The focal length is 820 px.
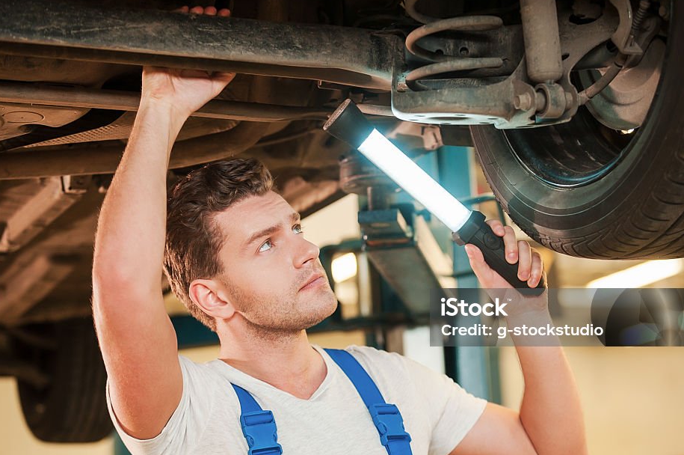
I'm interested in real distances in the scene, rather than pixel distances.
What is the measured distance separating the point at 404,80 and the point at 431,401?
0.69m

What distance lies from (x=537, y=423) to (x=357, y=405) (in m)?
0.36

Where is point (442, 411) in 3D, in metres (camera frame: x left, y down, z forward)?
(-0.20, 0.37, 1.63)

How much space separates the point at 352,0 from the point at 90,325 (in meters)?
2.02

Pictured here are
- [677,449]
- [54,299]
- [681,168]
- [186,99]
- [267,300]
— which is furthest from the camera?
[677,449]

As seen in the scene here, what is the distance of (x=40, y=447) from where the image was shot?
5681 millimetres

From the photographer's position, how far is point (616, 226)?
3.79ft

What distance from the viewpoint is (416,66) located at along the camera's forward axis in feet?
4.19

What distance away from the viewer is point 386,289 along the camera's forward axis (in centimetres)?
316

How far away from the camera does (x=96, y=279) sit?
1146 millimetres

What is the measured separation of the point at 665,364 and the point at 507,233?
4.75m

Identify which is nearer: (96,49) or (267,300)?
(96,49)

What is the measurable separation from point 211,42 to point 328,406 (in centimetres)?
68

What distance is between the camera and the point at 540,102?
1161mm

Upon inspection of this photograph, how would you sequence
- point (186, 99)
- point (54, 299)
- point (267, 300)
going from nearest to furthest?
point (186, 99), point (267, 300), point (54, 299)

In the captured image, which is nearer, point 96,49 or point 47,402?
point 96,49

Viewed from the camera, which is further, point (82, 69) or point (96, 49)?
point (82, 69)

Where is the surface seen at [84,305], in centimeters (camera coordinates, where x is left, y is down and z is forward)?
(94, 29, 300)

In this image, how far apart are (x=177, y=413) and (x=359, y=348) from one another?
1.65 feet

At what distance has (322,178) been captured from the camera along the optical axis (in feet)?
8.11

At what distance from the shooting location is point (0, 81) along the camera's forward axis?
52.6 inches

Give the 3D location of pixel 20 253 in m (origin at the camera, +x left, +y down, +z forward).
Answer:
(1.00, 0.08, 2.56)

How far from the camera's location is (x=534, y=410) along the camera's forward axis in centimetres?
157
